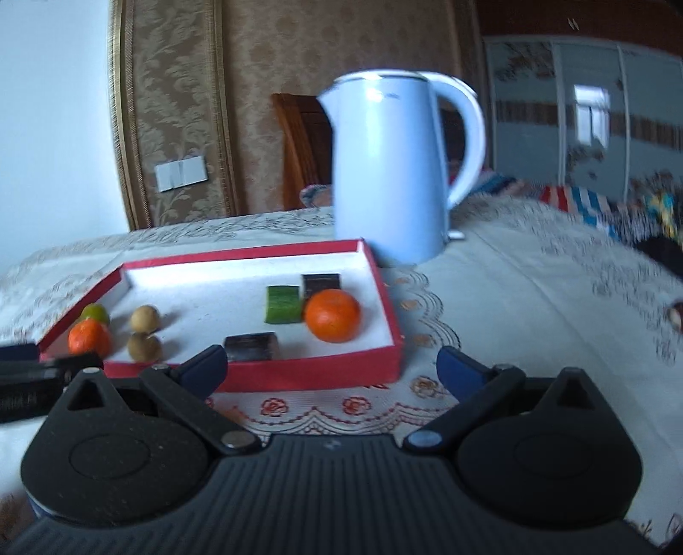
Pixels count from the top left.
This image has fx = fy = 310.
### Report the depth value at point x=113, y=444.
roughly 4.5 cm

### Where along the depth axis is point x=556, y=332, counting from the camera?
roughly 21.8 cm

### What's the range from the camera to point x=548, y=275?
roughly 30.5 cm

